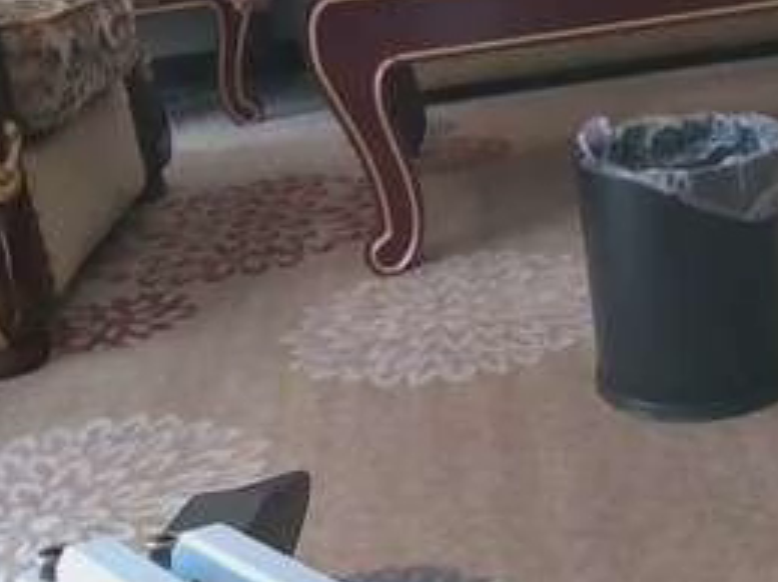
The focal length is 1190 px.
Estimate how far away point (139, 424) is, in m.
1.357
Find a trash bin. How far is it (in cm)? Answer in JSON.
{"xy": [683, 193], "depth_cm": 113.2}
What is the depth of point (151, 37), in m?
3.469
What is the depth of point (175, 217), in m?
2.197
